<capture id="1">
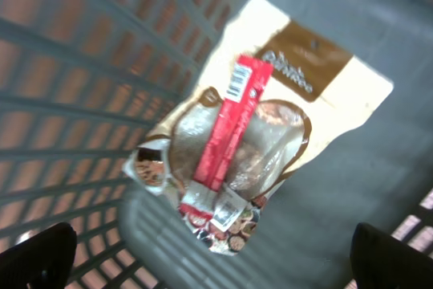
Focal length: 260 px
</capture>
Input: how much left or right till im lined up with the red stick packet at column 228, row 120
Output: right 1.9 cm
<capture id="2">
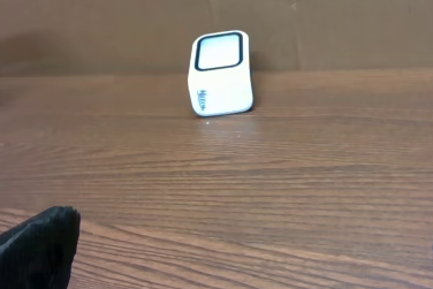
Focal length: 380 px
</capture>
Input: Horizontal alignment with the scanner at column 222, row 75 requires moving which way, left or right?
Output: left
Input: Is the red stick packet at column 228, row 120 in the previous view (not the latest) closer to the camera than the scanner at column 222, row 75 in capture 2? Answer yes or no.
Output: yes
